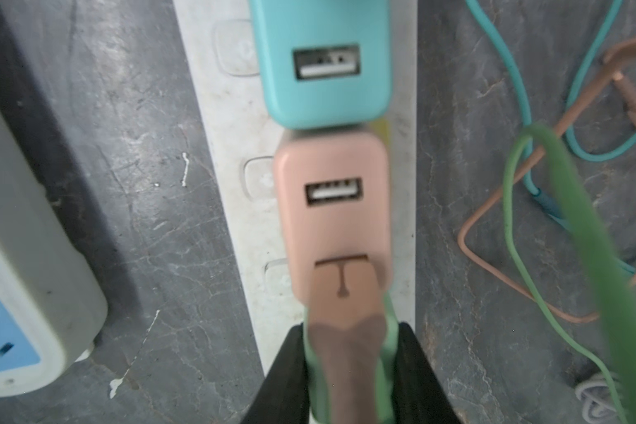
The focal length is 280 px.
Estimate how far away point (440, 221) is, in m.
0.157
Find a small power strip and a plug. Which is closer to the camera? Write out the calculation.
Small power strip: at (32, 302), depth ≈ 10.9 cm
Plug: at (330, 166), depth ≈ 5.9 cm
Depths: 5.9 < 10.9
Closer to the camera: plug
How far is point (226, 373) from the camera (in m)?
0.170
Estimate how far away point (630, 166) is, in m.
0.165
